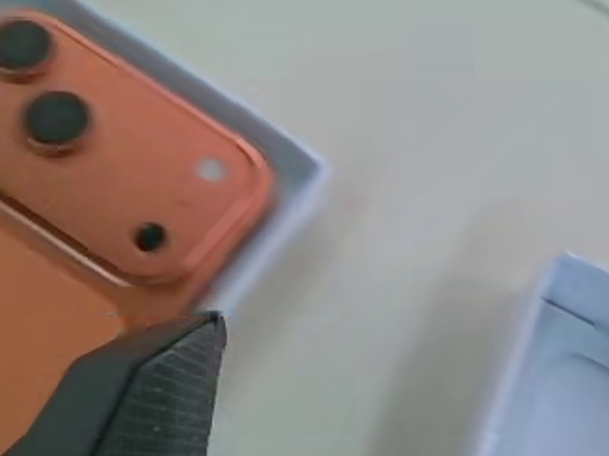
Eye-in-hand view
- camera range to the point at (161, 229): 6.5 inches.
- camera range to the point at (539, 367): 7.4 inches.
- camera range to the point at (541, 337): 7.4 inches.
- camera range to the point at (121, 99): 6.9 inches.
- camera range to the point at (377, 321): 7.4 inches.
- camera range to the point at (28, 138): 6.6 inches.
